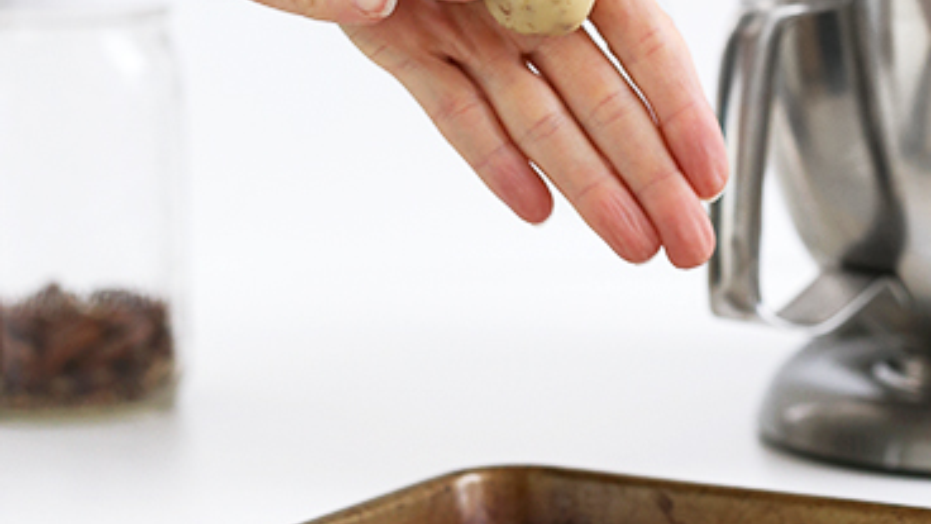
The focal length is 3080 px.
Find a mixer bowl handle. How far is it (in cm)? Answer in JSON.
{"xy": [750, 191], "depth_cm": 114.5}
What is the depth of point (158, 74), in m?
1.362
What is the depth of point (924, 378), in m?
1.197
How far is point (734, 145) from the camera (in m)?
1.149
